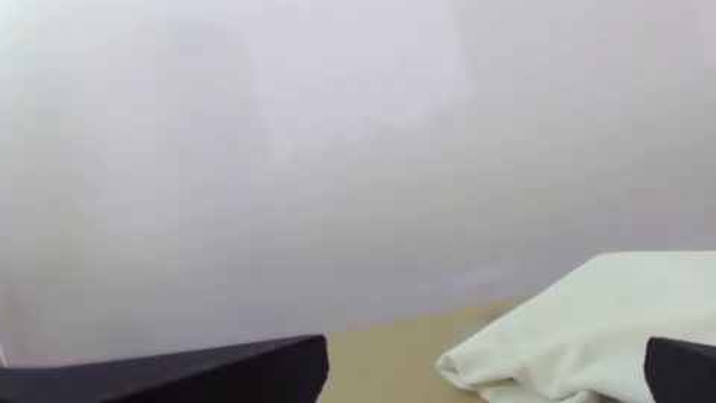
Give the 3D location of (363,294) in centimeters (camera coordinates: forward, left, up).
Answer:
(71.6, -0.5, -13.0)

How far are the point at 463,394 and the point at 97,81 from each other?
78.3cm

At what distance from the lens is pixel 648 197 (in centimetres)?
58.0

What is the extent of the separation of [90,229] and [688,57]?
3.277 ft

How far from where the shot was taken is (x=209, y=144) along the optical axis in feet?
2.449

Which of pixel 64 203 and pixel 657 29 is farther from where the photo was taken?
pixel 64 203

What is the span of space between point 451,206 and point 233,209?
0.323m

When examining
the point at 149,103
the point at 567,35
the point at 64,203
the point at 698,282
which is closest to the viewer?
the point at 698,282

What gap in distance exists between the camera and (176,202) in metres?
0.784

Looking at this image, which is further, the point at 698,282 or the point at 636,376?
the point at 698,282

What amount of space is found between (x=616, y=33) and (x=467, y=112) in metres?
0.217

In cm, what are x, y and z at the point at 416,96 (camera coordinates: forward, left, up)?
(64.3, -7.2, 13.4)

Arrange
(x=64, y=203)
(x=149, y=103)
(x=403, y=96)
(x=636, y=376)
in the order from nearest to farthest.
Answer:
(x=636, y=376) < (x=403, y=96) < (x=149, y=103) < (x=64, y=203)

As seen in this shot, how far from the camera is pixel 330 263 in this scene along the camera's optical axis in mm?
722

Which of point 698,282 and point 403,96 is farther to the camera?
point 403,96

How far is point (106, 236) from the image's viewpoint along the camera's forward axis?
0.850 meters

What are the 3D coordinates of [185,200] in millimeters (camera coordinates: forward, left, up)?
(779, 274, 3)

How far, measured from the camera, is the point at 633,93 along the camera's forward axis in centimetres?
56.4

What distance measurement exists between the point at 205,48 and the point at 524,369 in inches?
24.85

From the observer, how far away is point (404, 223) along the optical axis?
0.679 metres

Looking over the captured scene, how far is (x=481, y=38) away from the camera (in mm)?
607

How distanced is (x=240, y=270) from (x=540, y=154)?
1.534ft

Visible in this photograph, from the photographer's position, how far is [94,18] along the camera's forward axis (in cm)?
79.1
